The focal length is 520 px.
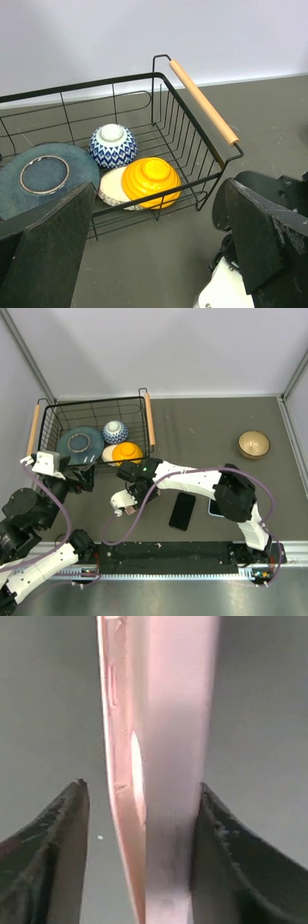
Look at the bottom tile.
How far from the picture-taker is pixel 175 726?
0.101m

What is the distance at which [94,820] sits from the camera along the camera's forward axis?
227 millimetres

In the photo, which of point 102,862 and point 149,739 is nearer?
point 149,739

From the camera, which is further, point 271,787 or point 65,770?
point 271,787

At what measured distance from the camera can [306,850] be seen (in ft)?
0.873

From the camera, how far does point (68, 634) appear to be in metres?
0.163

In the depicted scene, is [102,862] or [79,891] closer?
[79,891]

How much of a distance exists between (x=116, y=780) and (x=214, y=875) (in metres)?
0.107

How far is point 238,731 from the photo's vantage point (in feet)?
0.667

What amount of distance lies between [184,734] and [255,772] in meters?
0.125

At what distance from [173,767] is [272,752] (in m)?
0.116

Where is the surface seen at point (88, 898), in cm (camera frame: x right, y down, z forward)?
(-3.3, 6.4, 26.6)

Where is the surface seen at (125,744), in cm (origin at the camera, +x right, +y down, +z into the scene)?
(-1.1, -0.9, 18.9)

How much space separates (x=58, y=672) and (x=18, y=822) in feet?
0.254

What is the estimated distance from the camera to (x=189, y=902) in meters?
0.141

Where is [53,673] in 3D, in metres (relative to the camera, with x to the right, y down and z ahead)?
(-0.034, -0.033, 0.173)

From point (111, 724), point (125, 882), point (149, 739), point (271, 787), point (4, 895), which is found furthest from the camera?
point (125, 882)

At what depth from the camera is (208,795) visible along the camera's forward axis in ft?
0.438

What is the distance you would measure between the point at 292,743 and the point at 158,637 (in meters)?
0.137

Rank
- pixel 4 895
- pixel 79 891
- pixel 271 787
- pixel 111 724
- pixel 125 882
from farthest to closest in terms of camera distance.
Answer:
1. pixel 125 882
2. pixel 271 787
3. pixel 111 724
4. pixel 79 891
5. pixel 4 895

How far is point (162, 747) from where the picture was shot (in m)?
0.104

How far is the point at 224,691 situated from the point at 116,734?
4.2 centimetres

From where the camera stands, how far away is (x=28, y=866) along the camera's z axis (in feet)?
0.291
